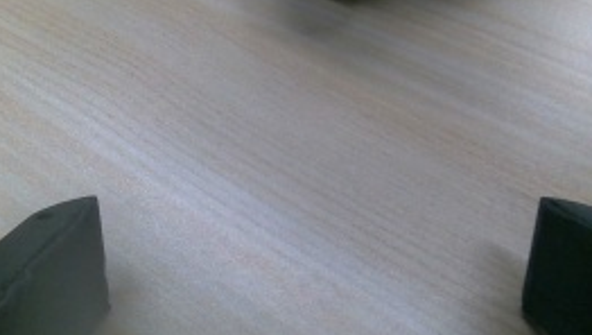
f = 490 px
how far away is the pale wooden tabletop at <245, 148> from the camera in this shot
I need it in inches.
4.7 in.
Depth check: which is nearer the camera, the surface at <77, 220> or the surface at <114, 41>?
The surface at <77, 220>.
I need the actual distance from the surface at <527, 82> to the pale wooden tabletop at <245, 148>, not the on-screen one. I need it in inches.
3.0 in.
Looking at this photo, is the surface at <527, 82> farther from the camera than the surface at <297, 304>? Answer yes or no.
Yes.
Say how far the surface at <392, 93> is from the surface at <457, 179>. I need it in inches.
1.1 in.
